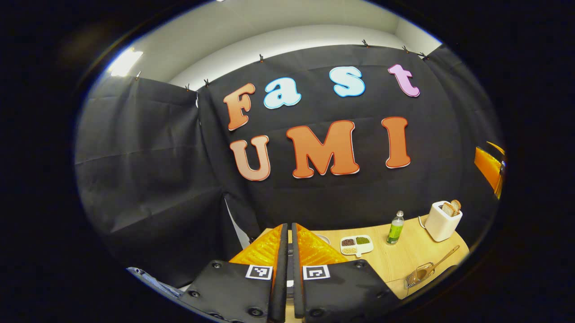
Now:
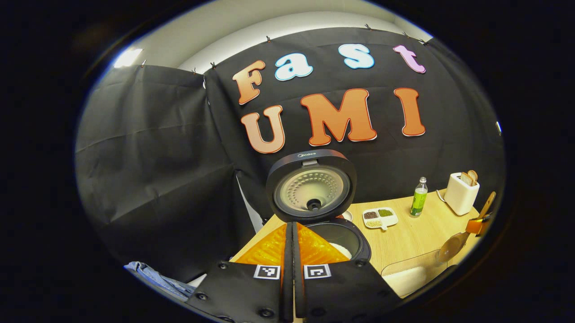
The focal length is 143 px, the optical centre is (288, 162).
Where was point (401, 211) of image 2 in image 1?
[379, 238]
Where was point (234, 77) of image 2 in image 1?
[225, 99]
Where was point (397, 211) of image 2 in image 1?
[374, 238]
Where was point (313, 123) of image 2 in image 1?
[297, 156]
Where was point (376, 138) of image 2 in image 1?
[358, 172]
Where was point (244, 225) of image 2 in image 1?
[231, 243]
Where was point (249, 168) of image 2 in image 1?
[237, 191]
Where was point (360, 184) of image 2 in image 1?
[340, 213]
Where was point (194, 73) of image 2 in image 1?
[187, 90]
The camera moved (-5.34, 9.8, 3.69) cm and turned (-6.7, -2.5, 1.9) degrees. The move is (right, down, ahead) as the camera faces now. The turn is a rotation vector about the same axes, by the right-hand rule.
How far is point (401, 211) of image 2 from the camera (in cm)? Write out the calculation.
Same point in image 1: (379, 238)
Lens distortion: too large to triangulate
Depth by eye ≈ 50.9 cm
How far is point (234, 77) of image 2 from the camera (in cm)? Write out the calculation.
Same point in image 1: (225, 99)
Lens distortion: too large to triangulate
Depth by eye ≈ 86.6 cm
